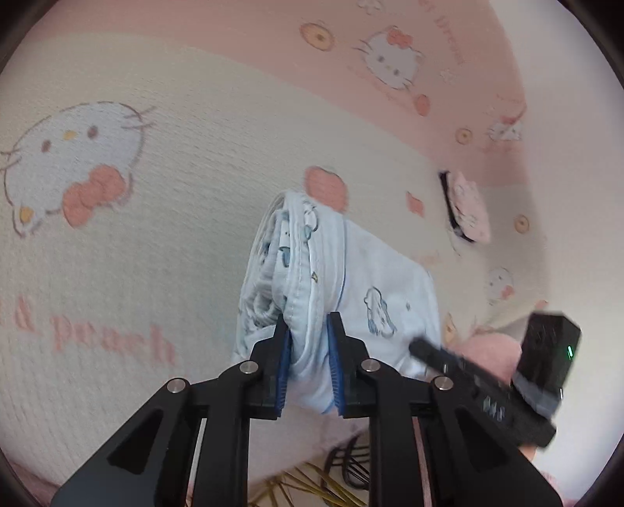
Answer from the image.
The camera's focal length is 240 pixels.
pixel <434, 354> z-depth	16.0 centimetres
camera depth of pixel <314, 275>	11.7 centimetres
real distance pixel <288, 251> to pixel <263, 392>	7.0 centimetres
